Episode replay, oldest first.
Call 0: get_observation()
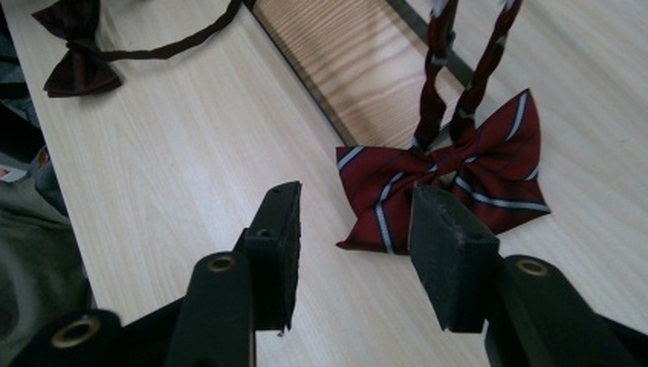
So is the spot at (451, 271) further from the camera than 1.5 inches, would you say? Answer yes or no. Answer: yes
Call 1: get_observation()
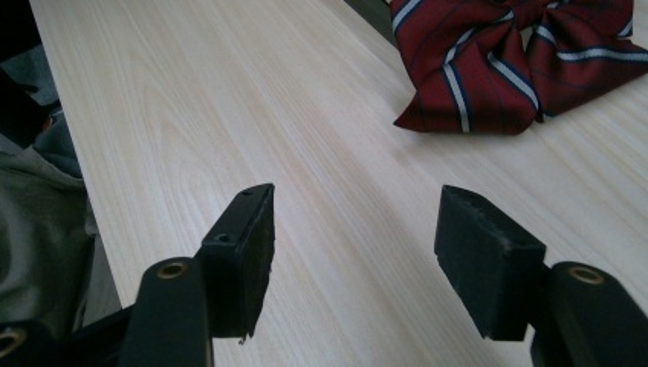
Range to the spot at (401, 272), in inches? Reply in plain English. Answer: The spot at (401, 272) is at a depth of 6.7 inches.
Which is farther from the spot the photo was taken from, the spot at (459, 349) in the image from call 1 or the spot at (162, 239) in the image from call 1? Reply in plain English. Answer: Comparing how far the spot at (459, 349) in the image from call 1 and the spot at (162, 239) in the image from call 1 are from the camera, the farther is the spot at (162, 239) in the image from call 1.
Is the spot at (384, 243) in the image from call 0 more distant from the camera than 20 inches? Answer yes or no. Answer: no
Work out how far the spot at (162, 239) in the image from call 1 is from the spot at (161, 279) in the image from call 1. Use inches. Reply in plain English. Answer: A string stretched from the spot at (162, 239) in the image from call 1 to the spot at (161, 279) in the image from call 1 would measure 6.2 inches.
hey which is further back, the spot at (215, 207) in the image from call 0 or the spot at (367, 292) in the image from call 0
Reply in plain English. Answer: Between the spot at (215, 207) in the image from call 0 and the spot at (367, 292) in the image from call 0, the greater distance from the camera belongs to the spot at (215, 207) in the image from call 0.
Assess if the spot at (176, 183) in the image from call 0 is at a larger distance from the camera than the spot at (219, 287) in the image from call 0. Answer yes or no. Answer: yes
